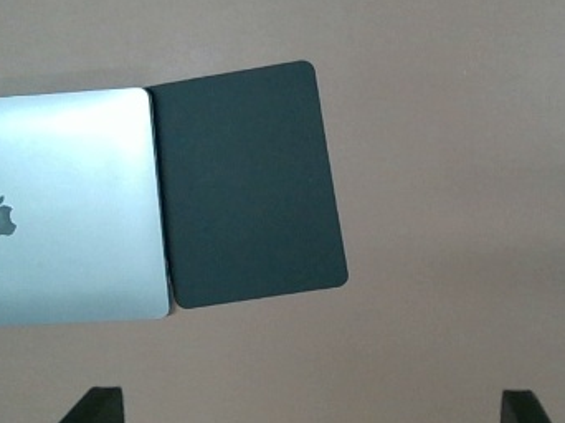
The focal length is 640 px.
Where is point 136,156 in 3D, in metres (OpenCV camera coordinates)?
(-0.129, -0.051, 0.590)

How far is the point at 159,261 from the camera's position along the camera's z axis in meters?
0.604

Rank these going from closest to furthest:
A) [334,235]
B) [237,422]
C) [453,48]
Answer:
[453,48] → [334,235] → [237,422]

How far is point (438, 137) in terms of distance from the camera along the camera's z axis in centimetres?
56.2

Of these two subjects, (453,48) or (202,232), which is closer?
(453,48)

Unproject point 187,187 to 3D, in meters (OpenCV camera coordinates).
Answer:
(-0.085, -0.023, 0.599)

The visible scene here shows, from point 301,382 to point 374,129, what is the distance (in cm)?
24.7

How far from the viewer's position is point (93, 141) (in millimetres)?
594

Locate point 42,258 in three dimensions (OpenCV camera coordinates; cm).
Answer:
(-21.9, 4.2, 61.7)

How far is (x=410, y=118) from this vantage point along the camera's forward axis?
0.563 metres

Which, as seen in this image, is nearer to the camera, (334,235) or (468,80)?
(468,80)

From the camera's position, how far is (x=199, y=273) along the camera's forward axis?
610 millimetres

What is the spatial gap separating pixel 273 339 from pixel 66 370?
202 millimetres

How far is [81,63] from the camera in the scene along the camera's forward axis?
0.597m

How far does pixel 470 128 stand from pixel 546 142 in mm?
70

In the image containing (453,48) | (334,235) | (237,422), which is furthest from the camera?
(237,422)

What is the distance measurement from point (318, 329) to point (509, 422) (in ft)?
1.531

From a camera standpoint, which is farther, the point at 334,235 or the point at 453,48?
the point at 334,235

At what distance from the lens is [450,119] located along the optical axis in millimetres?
558

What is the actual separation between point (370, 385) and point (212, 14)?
0.371 metres

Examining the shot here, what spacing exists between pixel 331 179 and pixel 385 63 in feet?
0.376

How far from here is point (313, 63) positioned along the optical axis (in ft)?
1.864

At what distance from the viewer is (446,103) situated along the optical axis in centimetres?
55.7
